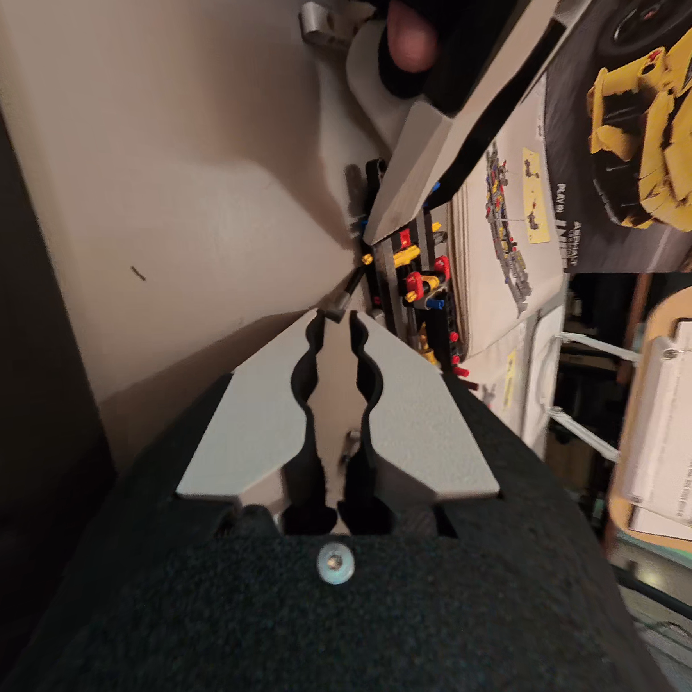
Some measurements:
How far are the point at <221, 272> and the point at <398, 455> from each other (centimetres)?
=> 9 centimetres.
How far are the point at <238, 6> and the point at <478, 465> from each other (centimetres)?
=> 16 centimetres.
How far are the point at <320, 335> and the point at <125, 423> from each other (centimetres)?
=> 7 centimetres.
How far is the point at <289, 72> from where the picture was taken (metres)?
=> 0.12 metres.
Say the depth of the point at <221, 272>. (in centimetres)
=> 12 centimetres.
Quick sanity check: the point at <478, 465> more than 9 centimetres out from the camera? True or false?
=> False.
